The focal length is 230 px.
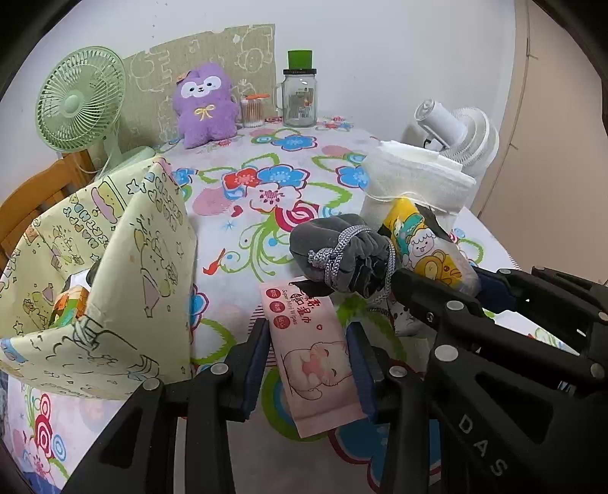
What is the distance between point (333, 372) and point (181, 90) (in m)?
0.582

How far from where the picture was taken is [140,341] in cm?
8.1

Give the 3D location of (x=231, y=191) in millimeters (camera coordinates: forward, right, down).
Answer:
(279, -96, -95)

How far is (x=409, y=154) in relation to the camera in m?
0.120

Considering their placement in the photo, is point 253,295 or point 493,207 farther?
point 493,207

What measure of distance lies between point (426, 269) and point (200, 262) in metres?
0.185

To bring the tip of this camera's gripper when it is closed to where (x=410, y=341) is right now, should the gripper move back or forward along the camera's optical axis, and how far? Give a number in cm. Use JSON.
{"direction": "forward", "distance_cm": 2.1}

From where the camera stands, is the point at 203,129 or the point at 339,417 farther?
the point at 203,129

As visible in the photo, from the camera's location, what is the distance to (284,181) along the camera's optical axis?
11.47 inches

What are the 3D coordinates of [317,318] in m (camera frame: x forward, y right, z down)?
(0.127, 0.006, 0.029)

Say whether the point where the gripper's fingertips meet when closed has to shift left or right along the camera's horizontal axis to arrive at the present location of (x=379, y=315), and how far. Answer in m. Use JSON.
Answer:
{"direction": "right", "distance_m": 0.054}

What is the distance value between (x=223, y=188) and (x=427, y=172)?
25.1 cm

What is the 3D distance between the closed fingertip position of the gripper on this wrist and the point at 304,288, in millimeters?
24

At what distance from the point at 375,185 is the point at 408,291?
0.237ft

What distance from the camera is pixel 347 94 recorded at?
0.544 meters

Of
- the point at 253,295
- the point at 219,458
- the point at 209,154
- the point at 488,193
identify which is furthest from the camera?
the point at 488,193

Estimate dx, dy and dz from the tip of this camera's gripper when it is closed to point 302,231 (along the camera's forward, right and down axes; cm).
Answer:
(1.2, -0.2, -5.6)

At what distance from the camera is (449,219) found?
0.137 meters

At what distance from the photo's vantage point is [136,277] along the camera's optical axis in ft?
0.296

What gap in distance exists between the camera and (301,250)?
14.0 cm

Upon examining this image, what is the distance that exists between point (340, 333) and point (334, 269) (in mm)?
35

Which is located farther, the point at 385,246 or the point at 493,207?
the point at 493,207

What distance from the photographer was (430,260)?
10.4cm

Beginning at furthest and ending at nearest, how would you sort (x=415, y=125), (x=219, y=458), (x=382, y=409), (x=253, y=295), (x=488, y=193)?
(x=488, y=193) > (x=415, y=125) > (x=253, y=295) > (x=382, y=409) > (x=219, y=458)

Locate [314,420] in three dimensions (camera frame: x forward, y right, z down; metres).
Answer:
(0.096, 0.004, 0.075)

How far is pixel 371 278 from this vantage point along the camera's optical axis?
0.125 meters

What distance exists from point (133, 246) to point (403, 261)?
0.141 meters
